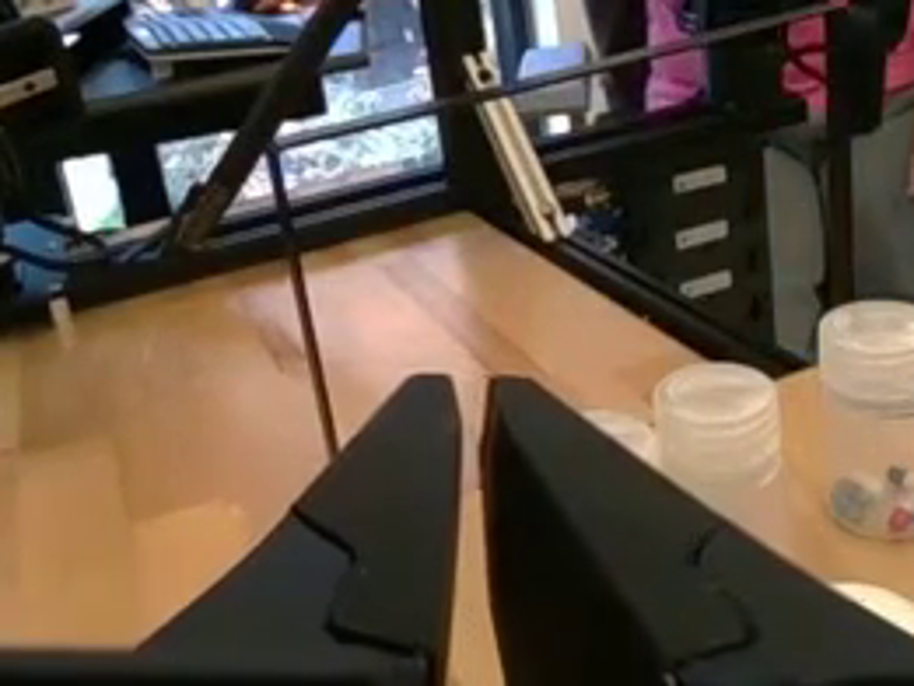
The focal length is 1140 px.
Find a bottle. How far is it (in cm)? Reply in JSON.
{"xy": [884, 334], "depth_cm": 31.4}
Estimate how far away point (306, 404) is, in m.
0.58
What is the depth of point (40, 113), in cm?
63.2
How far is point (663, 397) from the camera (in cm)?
30.6
